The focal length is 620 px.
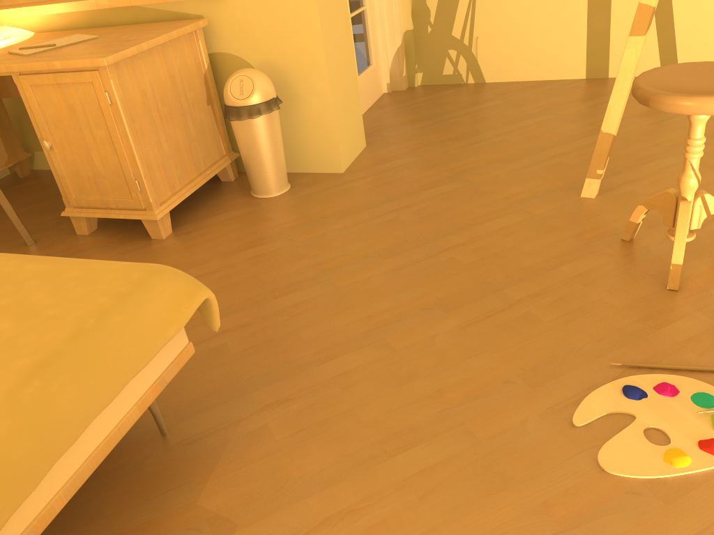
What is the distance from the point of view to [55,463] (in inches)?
44.6

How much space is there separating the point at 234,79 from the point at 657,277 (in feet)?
5.67

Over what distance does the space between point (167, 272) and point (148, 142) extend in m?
1.20

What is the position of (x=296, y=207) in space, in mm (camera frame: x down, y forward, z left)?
(-249, 2583, 252)

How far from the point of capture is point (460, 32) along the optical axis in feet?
12.1

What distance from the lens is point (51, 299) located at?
4.33 ft

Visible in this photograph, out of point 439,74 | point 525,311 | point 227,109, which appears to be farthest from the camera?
point 439,74

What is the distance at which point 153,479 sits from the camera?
1.41m

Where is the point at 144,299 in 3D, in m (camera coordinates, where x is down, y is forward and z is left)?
(0.07, 1.30, 0.45)

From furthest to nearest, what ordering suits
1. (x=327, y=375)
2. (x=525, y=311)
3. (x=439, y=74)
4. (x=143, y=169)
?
(x=439, y=74) > (x=143, y=169) > (x=525, y=311) > (x=327, y=375)

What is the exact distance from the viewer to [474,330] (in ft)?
5.66

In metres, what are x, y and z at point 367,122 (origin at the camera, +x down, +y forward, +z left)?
(-0.81, 3.44, -0.06)

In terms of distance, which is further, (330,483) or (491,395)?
(491,395)

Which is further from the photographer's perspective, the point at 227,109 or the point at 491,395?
the point at 227,109

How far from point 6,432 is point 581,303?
144 cm

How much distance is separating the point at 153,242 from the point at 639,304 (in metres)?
1.78

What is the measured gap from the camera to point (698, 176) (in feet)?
5.71

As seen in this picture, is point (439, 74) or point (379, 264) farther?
point (439, 74)

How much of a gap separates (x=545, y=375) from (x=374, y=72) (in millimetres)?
2638

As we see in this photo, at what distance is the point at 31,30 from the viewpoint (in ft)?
9.84

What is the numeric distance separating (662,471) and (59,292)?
51.7 inches

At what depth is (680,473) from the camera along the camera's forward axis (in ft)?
4.06

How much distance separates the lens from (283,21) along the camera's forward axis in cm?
256
